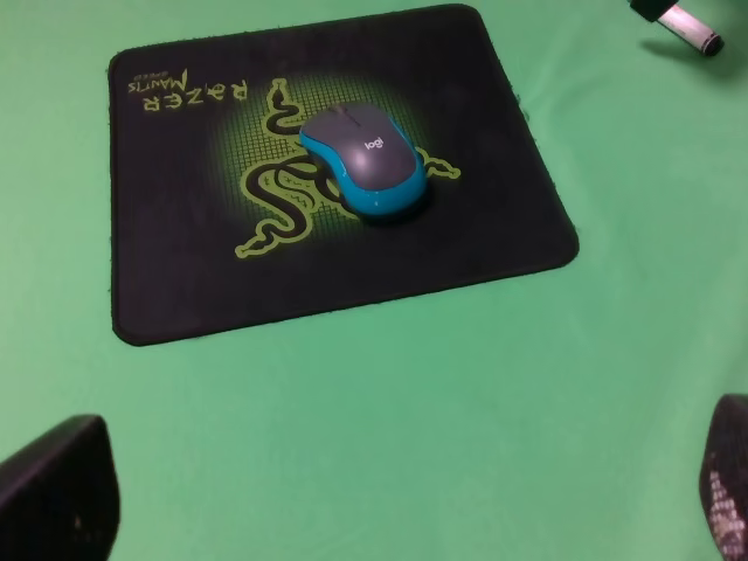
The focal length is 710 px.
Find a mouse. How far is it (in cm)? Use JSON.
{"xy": [365, 158], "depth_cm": 41.7}
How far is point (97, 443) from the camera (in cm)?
11.6
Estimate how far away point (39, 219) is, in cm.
43.6
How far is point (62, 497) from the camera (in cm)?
10.4
